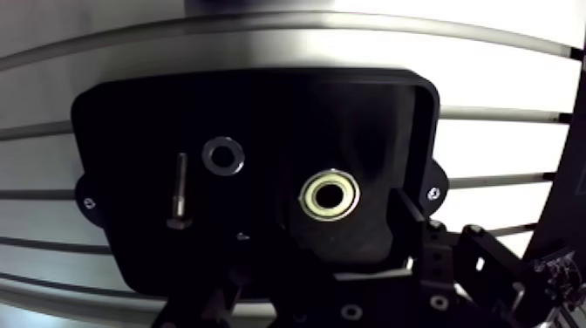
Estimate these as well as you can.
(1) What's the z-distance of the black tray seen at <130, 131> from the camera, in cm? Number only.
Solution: 17.6
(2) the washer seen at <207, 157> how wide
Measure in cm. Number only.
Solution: 2.4
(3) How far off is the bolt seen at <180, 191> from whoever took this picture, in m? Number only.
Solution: 0.185
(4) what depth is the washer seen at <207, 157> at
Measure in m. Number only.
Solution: 0.183
